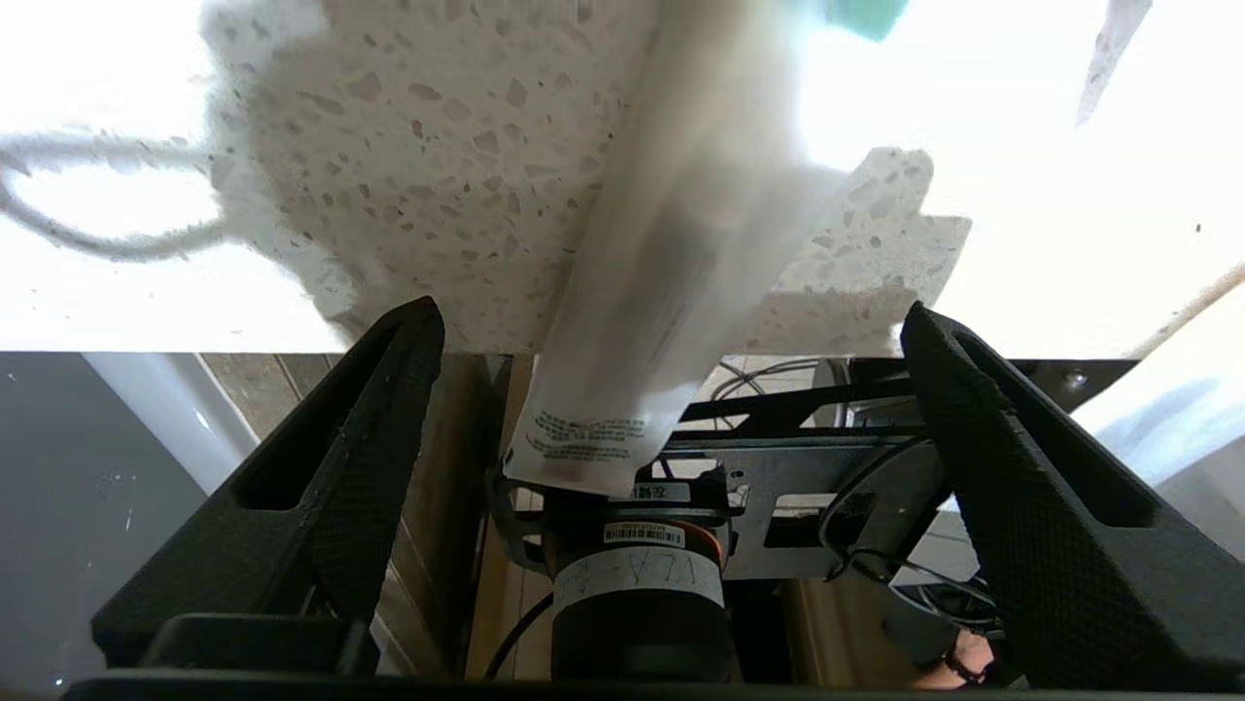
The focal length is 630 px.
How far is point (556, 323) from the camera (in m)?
0.135
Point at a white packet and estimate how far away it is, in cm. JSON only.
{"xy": [715, 196], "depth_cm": 10.7}
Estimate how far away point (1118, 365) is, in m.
0.149
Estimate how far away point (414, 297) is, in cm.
12.9
